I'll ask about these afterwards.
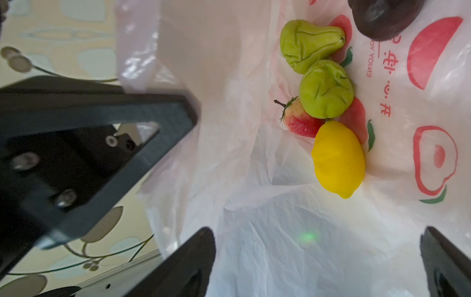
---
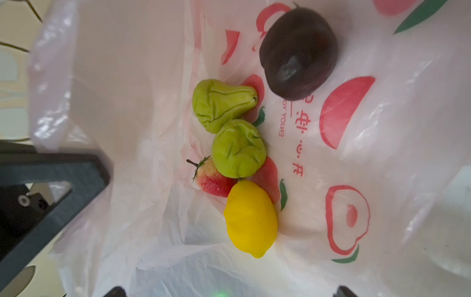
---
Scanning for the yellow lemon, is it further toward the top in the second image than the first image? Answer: no
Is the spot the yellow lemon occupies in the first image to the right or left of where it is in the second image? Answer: right
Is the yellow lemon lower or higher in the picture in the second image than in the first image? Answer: lower
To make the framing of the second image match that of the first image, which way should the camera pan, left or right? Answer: left
